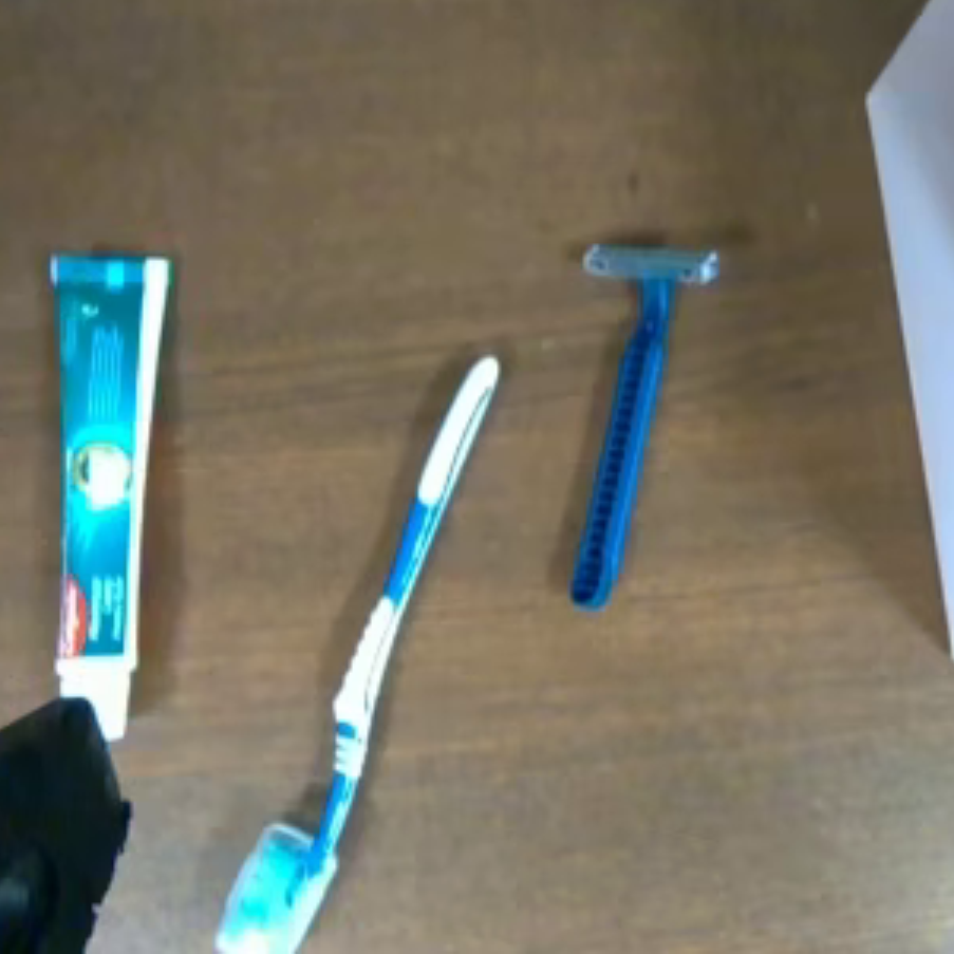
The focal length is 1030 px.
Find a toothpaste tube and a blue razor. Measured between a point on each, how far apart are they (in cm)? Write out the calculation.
Toothpaste tube: pixel (106, 286), depth ≈ 31.9 cm
Blue razor: pixel (657, 267), depth ≈ 33.0 cm
Difference in the image plane ≈ 17.2 cm
Depth difference = 33.0 - 31.9 = 1.1 cm
Distance = √(difference in the image plane² + depth difference²) = √(17.2² + 1.1²) = 17.2 cm
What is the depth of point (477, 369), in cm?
32.0
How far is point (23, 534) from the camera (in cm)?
31.4
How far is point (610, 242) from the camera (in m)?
0.34
